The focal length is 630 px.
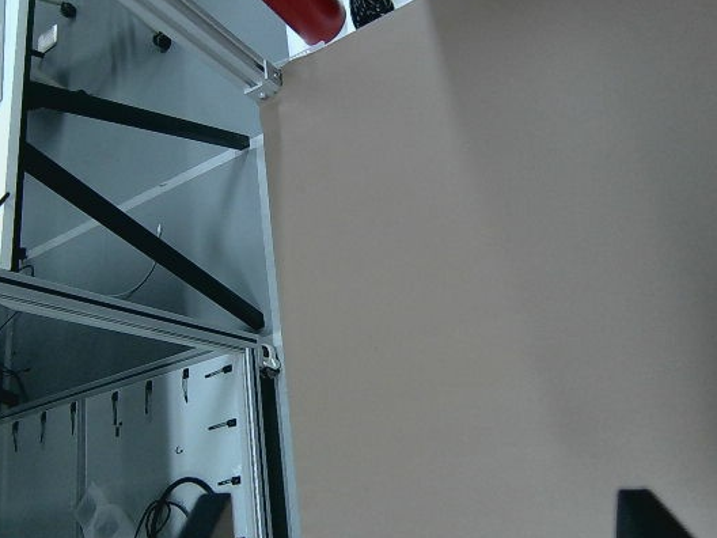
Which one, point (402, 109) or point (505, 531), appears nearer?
point (505, 531)

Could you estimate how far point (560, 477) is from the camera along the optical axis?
1.692 feet

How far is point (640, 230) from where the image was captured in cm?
52.9

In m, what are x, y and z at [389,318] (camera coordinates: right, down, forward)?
(0.030, 0.049, 0.627)

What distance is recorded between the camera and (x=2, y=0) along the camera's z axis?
1.391 m

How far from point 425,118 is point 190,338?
3.559ft

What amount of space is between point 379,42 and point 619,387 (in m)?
0.449

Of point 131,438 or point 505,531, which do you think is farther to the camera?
point 131,438

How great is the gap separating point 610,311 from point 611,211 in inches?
3.48

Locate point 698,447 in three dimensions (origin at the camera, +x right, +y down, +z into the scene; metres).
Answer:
(0.258, 0.135, 0.471)

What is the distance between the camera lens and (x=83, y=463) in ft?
6.518

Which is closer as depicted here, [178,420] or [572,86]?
[572,86]

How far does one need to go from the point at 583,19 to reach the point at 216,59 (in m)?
0.381

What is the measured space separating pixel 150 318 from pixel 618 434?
3.848 ft

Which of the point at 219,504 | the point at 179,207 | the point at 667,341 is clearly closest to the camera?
the point at 219,504

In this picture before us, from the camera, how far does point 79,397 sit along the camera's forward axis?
2.086 metres

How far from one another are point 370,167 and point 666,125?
290mm

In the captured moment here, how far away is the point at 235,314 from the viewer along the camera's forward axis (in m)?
1.833

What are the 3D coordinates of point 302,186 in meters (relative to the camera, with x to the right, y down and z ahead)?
(-0.064, -0.093, 0.720)

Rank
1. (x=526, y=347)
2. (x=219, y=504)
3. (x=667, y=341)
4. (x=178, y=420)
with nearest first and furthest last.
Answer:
1. (x=219, y=504)
2. (x=667, y=341)
3. (x=526, y=347)
4. (x=178, y=420)

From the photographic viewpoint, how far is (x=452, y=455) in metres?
0.564

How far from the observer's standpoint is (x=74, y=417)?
2070mm

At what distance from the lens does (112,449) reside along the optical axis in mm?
1942
